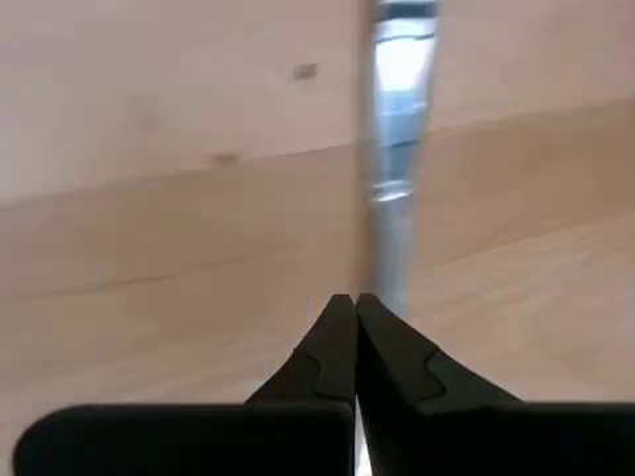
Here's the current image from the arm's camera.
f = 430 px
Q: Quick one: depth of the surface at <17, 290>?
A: 10.3cm
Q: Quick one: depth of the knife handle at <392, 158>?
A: 13.9cm
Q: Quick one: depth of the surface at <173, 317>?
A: 12.0cm
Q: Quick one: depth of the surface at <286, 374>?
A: 6.5cm
